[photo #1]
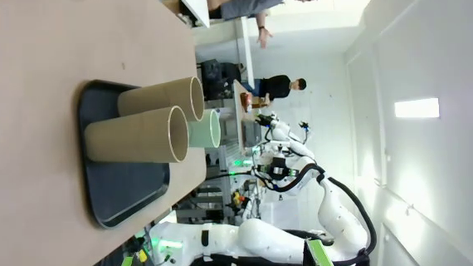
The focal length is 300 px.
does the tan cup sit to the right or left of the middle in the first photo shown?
Left
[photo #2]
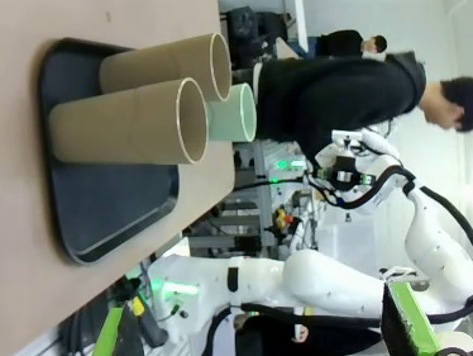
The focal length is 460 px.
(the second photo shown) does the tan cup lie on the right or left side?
Left
